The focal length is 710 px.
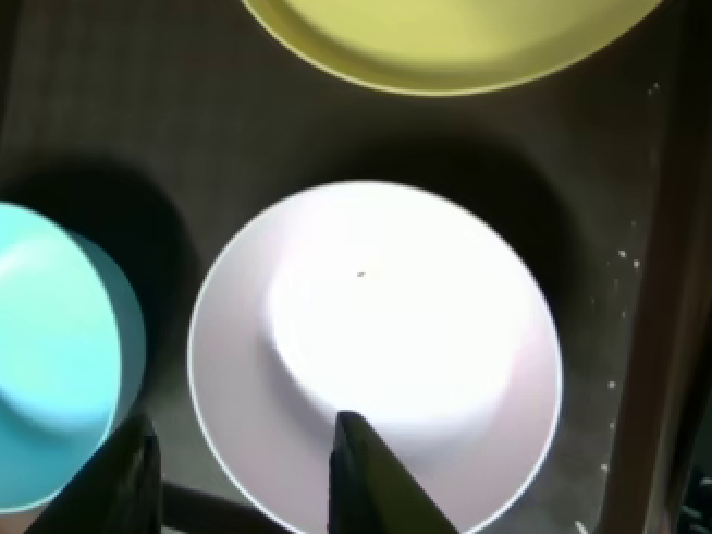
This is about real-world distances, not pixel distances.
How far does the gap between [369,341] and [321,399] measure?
0.100ft

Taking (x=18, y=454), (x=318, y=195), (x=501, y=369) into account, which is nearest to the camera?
(x=318, y=195)

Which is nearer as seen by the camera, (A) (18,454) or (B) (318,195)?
(B) (318,195)

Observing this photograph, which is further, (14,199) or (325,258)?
(14,199)

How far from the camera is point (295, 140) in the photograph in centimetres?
28.2

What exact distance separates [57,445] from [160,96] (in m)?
0.158

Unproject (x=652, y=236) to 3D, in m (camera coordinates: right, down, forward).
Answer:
(0.100, -0.011, 0.264)

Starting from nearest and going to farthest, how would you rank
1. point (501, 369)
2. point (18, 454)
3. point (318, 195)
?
point (318, 195)
point (501, 369)
point (18, 454)

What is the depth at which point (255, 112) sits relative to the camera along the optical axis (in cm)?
28.3

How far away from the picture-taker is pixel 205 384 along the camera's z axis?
0.253 m

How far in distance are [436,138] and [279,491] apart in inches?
5.54

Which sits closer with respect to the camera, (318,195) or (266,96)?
(318,195)

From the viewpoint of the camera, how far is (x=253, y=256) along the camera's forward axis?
10.22 inches

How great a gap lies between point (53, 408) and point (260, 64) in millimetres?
176

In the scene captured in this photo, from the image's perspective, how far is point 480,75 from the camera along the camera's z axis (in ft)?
0.861

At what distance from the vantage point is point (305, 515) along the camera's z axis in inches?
9.90

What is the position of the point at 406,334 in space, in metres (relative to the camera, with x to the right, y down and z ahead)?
(0.017, 0.025, 0.275)

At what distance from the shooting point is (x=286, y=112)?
0.924ft

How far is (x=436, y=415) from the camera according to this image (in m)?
0.274

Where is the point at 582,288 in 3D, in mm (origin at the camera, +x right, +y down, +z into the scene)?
(78, 7, 268)

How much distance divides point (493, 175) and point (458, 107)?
2.8 cm

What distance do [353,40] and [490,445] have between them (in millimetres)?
157

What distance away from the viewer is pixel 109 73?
293mm
